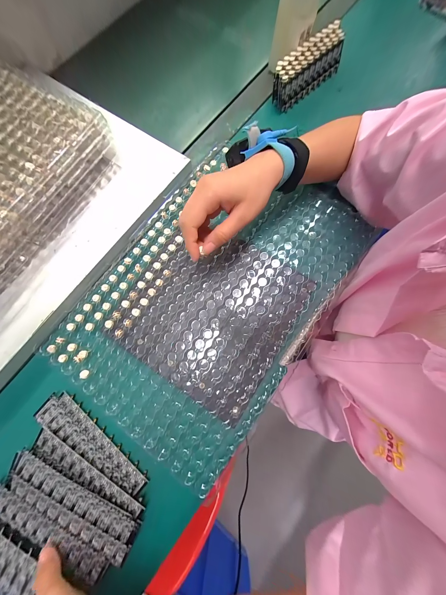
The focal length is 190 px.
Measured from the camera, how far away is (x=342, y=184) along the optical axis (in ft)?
0.93

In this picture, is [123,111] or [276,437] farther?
[276,437]

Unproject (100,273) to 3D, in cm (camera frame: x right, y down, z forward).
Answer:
(-18.3, -3.6, 28.2)

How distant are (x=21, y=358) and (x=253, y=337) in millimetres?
315

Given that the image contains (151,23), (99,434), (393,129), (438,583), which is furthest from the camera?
(151,23)

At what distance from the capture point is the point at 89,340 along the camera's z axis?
0.867 ft

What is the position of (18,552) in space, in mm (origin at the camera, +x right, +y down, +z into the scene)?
(-228, 285, 212)

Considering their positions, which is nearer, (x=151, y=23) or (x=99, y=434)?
(x=99, y=434)

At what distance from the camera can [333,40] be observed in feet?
1.14

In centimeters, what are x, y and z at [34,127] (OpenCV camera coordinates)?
(-27.2, -24.5, 27.3)

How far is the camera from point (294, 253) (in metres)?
0.29

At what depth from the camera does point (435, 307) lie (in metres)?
0.16

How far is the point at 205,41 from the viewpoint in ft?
1.50

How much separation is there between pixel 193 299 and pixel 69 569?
1.101 ft

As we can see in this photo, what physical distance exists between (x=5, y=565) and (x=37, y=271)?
0.34 meters

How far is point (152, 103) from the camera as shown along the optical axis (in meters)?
0.79

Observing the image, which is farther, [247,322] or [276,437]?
[276,437]

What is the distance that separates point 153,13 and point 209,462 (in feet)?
3.17

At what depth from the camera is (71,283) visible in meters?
0.27

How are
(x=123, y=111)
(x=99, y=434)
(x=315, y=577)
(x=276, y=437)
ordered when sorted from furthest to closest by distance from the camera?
1. (x=276, y=437)
2. (x=123, y=111)
3. (x=99, y=434)
4. (x=315, y=577)

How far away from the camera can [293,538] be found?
29.90 inches

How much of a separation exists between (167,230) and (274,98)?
1.097 ft

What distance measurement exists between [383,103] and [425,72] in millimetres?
81
